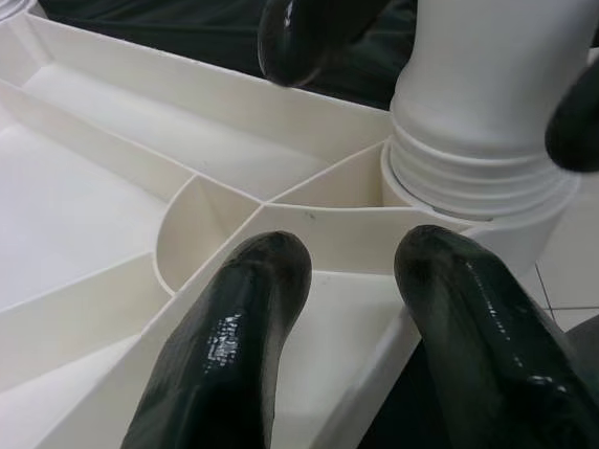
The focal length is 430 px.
### what depth is the spot at pixel [103, 353] at
Reply in plain English.
Somewhere near 149 millimetres.

### Given the spot at pixel [159, 369] and the spot at pixel [297, 306], return the one closer to the camera. Reply in plain English.
The spot at pixel [159, 369], by the look of it.

### What distance is there between the spot at pixel [258, 302] and the spot at pixel [219, 286]? Reply in plain English.
~8 millimetres

### Answer this for the image: the spot at pixel [243, 253] closer to the camera than the spot at pixel [421, 201]?
Yes.

### distance from camera to the spot at pixel [219, 286]? Reply in plain English.
I'd say 72 millimetres.

